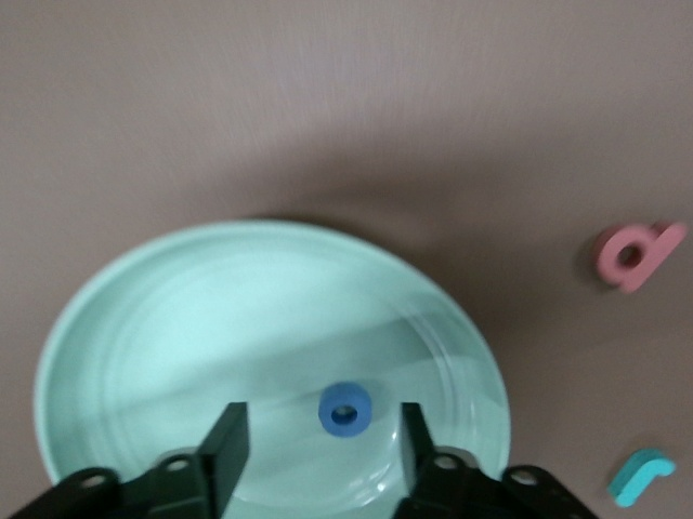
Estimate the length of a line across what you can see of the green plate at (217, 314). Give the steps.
Actual size ≈ 18.0 cm
Edge pixels: (38, 369), (498, 369)
Size in the image = 498 - 38 = 460 px
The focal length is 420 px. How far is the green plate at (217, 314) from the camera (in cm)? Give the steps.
Distance from the camera = focal length × actual size / size in the image = 420 × 18.0 / 460 = 16.4 cm
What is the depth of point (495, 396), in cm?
16.7
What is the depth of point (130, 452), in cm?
19.7
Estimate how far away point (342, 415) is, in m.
0.189
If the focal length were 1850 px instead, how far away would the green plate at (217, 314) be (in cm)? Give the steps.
Distance from the camera = focal length × actual size / size in the image = 1850 × 18.0 / 460 = 72.4 cm
